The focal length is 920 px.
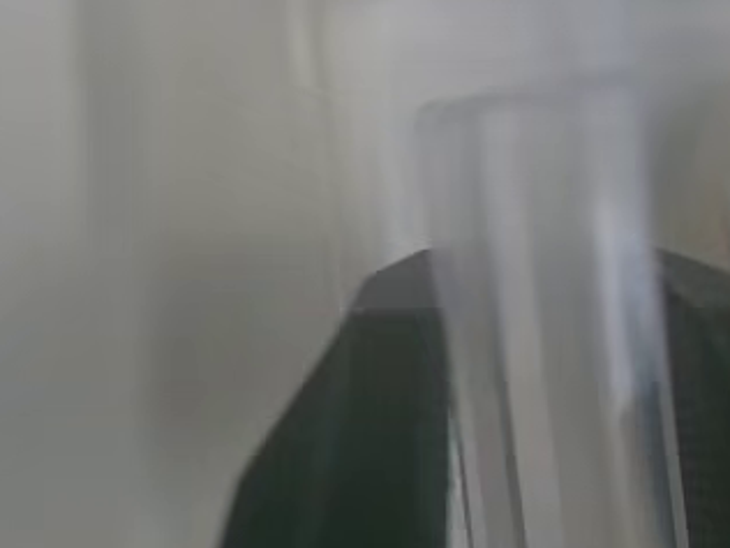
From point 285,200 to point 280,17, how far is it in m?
0.024

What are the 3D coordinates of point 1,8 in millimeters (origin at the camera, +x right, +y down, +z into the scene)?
(-42, -31, 109)

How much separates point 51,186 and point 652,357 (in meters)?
0.071

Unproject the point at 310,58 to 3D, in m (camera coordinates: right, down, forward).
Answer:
(-0.007, -0.029, 0.121)

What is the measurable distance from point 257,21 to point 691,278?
0.066 metres

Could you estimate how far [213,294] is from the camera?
11.5 cm

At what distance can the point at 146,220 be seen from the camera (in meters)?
0.114

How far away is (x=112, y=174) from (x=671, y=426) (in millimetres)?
71

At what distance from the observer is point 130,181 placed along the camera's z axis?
0.372 feet

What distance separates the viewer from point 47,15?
0.111m

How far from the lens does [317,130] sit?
0.397 feet

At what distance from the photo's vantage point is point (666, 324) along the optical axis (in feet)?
0.270

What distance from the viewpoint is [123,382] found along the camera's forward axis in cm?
11.1

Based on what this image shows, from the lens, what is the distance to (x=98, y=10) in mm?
113

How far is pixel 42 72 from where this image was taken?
0.362 feet

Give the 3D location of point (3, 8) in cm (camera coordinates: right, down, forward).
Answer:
(-4.2, -3.1, 10.9)
